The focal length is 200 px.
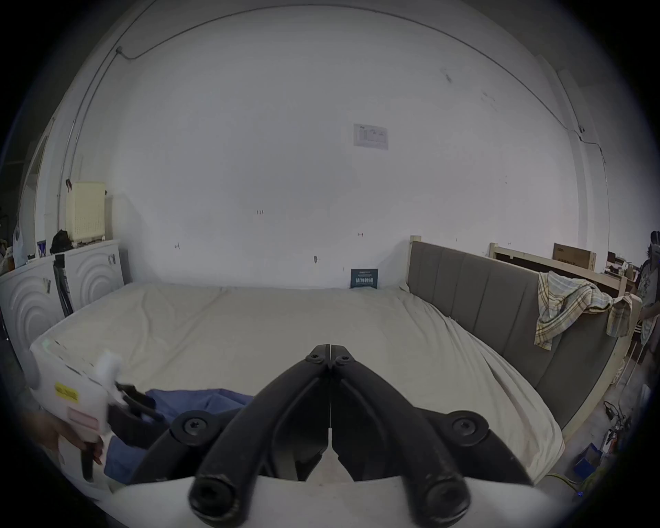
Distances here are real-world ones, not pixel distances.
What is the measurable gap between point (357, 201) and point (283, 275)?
647 mm

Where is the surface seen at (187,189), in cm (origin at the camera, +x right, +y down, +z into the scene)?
(-95.7, -50.6, 102.2)

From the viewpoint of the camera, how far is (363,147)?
42.15 inches

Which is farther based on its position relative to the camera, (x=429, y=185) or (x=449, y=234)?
(x=449, y=234)

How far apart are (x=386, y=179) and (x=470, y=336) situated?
0.992 meters

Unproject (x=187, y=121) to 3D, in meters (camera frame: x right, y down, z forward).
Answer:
(-1.028, -1.031, 0.900)

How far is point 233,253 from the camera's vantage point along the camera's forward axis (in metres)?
1.138

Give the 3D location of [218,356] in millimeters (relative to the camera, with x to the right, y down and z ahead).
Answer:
(-344, 284, 494)

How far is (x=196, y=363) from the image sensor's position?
0.443 metres

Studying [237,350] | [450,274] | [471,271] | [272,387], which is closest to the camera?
[272,387]

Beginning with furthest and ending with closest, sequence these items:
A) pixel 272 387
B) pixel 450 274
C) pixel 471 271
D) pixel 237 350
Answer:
pixel 450 274 → pixel 471 271 → pixel 237 350 → pixel 272 387

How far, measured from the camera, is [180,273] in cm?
112.8

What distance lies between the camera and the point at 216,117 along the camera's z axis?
928mm

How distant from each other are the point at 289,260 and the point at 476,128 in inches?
72.76

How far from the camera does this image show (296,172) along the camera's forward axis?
3.524 feet

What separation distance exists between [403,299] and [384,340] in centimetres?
40.0

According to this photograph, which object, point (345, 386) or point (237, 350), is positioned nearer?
point (345, 386)

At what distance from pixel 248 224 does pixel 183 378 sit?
930 mm

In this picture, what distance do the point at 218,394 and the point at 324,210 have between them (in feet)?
3.393

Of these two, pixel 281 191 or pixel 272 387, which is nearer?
pixel 272 387

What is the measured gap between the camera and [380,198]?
1.146m

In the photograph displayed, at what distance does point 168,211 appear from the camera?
103.7 cm

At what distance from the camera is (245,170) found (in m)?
1.042
